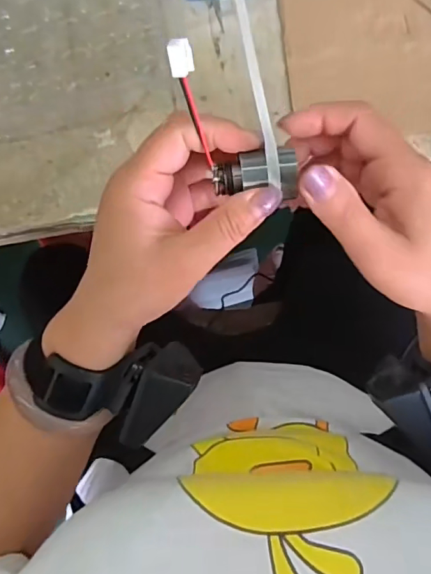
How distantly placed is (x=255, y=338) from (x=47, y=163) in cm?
29.5

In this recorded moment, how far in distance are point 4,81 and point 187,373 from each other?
0.300 metres

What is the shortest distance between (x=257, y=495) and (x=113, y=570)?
0.074 meters

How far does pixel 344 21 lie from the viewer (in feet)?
1.277

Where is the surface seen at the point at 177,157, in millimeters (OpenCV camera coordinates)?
(-18, -66, 225)

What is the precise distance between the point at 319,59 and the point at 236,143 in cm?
22.6

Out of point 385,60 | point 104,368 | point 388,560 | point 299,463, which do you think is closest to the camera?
point 388,560

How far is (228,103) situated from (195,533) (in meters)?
0.319

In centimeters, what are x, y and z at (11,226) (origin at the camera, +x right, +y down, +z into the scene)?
(-16.9, -5.3, 38.9)

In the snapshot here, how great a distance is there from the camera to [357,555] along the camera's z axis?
217 mm

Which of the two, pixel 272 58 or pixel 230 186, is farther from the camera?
pixel 272 58

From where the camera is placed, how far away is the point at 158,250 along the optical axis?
0.741 feet

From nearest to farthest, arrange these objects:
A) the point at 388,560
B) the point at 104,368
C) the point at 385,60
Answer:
1. the point at 388,560
2. the point at 104,368
3. the point at 385,60

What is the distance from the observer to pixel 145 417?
0.289m

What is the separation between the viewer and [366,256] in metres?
0.222

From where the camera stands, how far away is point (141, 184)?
223mm

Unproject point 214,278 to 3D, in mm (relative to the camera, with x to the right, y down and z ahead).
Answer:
(-1, -27, 1094)

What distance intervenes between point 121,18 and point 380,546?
1.381 ft

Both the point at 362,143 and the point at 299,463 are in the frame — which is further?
the point at 299,463

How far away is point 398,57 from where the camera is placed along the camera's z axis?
381 mm

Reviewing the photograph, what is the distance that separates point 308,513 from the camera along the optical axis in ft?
0.773

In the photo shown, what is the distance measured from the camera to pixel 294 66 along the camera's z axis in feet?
1.266
